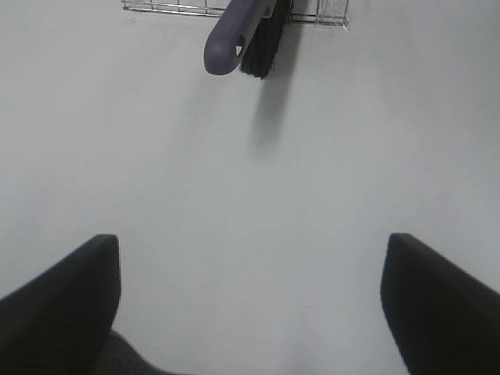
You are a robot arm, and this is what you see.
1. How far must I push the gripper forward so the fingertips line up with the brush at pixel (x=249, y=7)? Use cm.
roughly 27.9 cm
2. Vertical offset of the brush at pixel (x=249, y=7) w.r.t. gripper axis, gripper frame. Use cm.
5.5 cm up
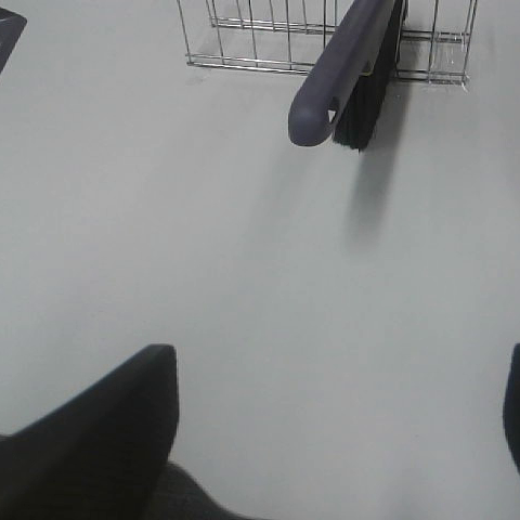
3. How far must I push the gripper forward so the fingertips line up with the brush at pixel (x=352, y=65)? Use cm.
roughly 28.6 cm
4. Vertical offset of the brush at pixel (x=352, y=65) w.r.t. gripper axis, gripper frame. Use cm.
5.2 cm up
